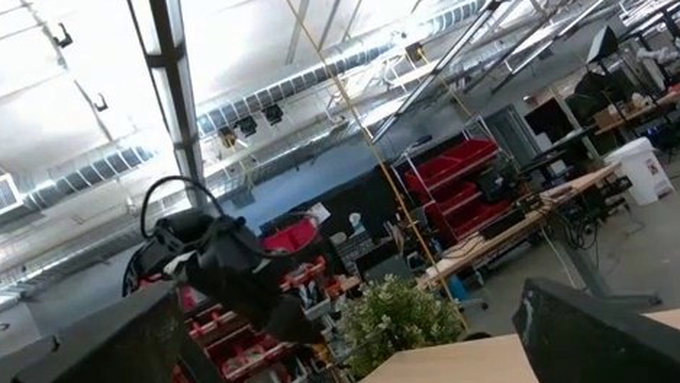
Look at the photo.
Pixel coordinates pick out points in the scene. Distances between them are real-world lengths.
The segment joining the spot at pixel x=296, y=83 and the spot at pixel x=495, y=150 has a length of 241 centimetres.
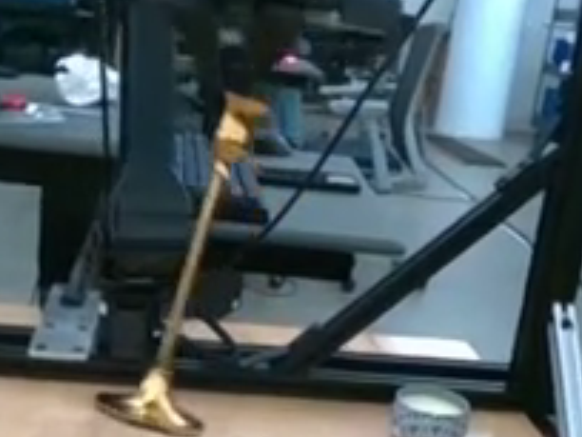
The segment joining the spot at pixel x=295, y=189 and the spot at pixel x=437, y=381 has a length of 52 centimetres.
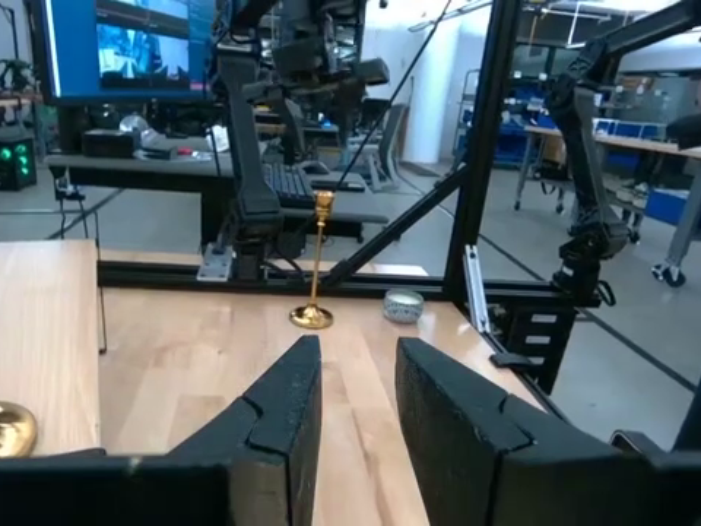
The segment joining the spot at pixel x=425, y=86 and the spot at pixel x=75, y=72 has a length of 474 centimetres.
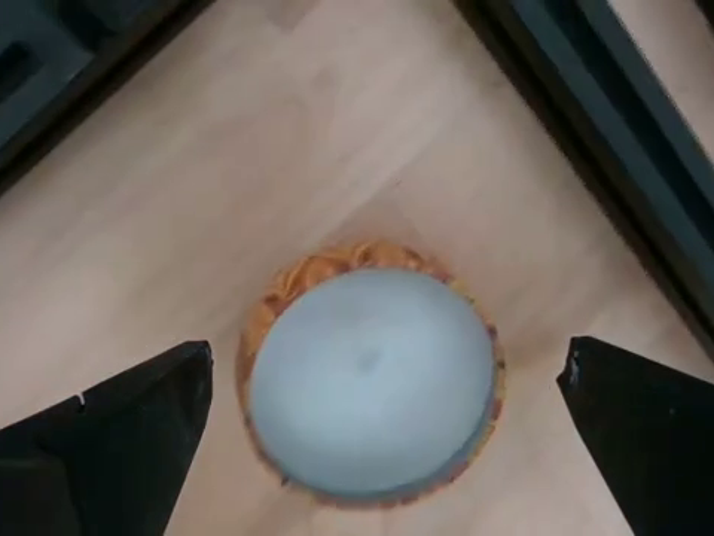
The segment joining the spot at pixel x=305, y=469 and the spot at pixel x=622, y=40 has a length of 13 centimetres.
